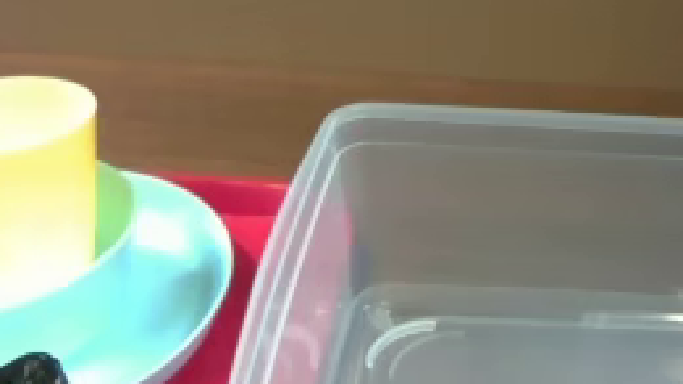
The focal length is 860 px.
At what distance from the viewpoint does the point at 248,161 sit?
517 millimetres

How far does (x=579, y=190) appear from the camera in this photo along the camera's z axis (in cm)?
34.5

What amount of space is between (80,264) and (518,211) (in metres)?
0.183

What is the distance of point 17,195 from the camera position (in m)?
0.352

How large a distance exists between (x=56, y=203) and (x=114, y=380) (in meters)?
0.072

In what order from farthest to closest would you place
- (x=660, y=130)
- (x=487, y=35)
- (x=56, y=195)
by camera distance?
(x=487, y=35) → (x=56, y=195) → (x=660, y=130)

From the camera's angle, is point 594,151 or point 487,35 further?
point 487,35

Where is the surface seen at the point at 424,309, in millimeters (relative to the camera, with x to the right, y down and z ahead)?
(38, 51, 382)

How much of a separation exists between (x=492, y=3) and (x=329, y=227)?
1.073ft

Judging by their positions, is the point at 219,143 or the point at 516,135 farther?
the point at 219,143

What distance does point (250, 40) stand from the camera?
633mm

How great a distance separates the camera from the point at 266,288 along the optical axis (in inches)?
9.92

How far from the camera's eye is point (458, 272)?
0.378 m

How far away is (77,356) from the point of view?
13.89 inches

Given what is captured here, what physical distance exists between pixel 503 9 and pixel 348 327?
0.309 metres

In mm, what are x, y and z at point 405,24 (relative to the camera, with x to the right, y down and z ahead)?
(47, -120, 606)

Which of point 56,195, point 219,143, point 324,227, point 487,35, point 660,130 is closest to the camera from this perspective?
point 324,227

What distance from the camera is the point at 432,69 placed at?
2.036 feet

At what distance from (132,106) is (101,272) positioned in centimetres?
25.4

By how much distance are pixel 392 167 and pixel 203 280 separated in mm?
100

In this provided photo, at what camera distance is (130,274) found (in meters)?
0.371

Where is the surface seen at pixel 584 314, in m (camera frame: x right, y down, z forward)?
(0.108, 0.054, 0.374)

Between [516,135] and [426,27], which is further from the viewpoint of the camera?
[426,27]
